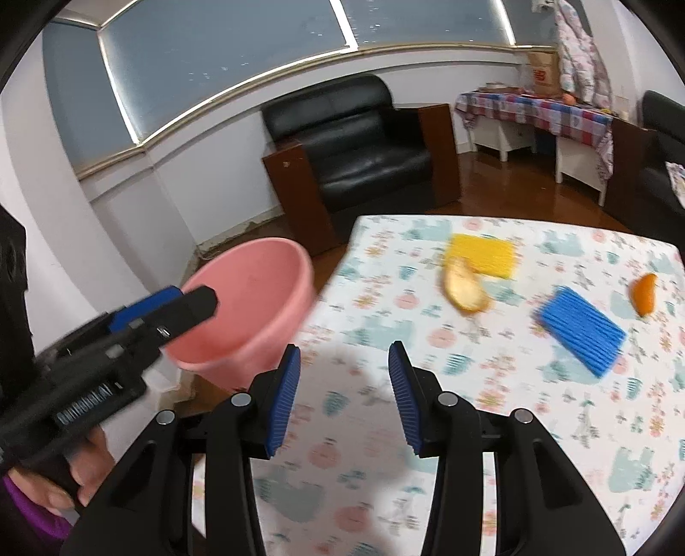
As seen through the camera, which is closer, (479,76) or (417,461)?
(417,461)

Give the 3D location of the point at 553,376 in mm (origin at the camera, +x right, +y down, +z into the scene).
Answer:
(168, 76, 152)

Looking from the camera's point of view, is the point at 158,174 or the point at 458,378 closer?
the point at 458,378

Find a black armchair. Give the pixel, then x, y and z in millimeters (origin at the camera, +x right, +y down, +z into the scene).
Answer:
(367,146), at (134, -768, 1345)

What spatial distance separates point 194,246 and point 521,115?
248.9cm

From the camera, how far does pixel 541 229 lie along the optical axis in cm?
25.9

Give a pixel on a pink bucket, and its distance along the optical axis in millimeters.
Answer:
(252, 308), 436 millimeters

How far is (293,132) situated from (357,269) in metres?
1.376

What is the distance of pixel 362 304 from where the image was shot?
279mm

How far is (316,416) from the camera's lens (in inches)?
7.79

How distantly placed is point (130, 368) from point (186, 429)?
0.030 metres

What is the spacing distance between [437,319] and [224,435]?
215 millimetres

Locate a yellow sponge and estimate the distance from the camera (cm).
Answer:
[483, 254], 26.3 cm

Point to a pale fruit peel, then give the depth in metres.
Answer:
(464, 288), 0.239 metres

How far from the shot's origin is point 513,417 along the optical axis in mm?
63

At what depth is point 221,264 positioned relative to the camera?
389 mm

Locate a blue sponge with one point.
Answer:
[580, 330]

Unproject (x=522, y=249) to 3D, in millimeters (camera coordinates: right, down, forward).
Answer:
(211, -38, 258)

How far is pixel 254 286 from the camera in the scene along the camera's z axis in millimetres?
423

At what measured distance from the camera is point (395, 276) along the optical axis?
0.294 m

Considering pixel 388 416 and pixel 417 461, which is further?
pixel 388 416

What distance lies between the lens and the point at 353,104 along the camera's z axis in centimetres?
132.7

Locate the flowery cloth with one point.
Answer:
[564, 421]
